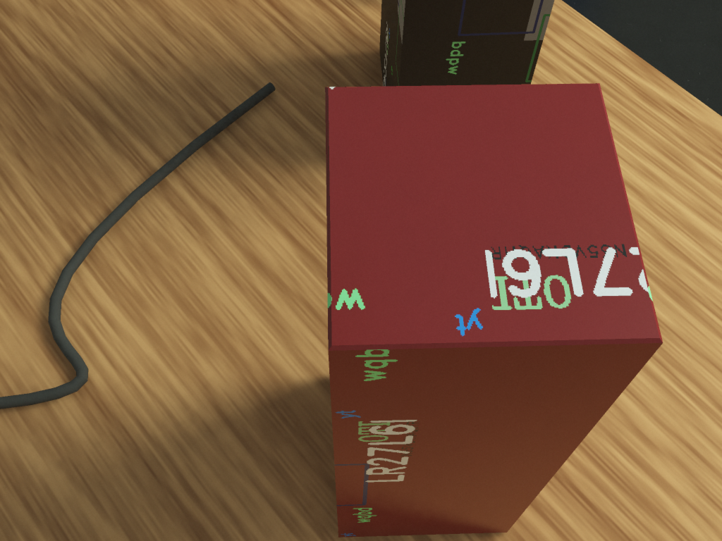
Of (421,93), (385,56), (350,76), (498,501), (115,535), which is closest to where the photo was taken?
(421,93)

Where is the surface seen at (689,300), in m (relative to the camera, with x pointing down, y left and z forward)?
(0.015, -0.160, 0.385)

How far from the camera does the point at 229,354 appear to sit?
36.8 centimetres

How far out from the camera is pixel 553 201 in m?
0.182

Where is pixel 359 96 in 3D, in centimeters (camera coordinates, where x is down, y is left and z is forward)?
(-4.4, 0.0, 19.7)

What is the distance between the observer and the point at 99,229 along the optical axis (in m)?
0.395

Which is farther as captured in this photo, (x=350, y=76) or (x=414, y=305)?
(x=350, y=76)

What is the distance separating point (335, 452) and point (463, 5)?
0.197m

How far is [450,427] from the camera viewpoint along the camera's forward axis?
0.684ft

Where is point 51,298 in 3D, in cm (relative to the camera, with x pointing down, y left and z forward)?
(1.3, 14.7, 37.5)

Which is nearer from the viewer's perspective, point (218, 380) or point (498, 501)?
point (498, 501)

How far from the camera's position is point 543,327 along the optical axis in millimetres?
166

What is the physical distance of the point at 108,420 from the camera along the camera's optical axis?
351 mm

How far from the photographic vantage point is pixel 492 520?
307 millimetres

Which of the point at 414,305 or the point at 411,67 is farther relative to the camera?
the point at 411,67

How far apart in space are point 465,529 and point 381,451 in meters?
0.115

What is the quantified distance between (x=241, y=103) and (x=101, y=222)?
10.3 cm

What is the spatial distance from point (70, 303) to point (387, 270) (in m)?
0.254

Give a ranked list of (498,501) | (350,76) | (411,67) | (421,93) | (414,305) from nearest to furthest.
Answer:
(414,305) → (421,93) → (498,501) → (411,67) → (350,76)

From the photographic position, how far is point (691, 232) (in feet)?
1.329

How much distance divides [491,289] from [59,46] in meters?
0.384

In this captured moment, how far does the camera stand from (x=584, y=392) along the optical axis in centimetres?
18.9

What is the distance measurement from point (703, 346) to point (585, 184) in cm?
22.5
